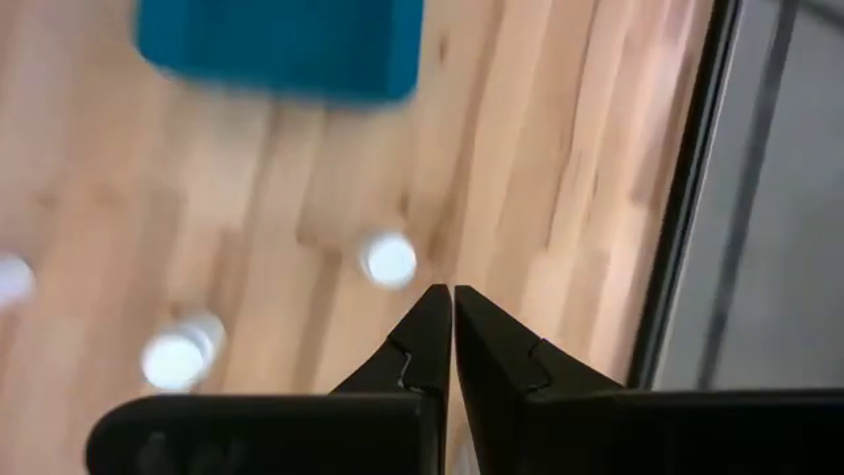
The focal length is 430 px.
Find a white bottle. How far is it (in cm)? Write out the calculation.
Location: (180, 355)
Endpoints: (164, 331), (207, 374)
Apparent size = sqrt((207 - 164)^2 + (374 - 331)^2) = 61 px
Real size ≈ 4.0 cm
Depth = focal length * real size / apparent size = 430 * 4.0 / 61 = 28.2 cm
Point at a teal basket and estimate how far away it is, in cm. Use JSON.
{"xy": [311, 48], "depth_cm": 35.3}
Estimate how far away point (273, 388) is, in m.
0.361
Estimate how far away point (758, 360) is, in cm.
51.3
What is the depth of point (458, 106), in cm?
38.9
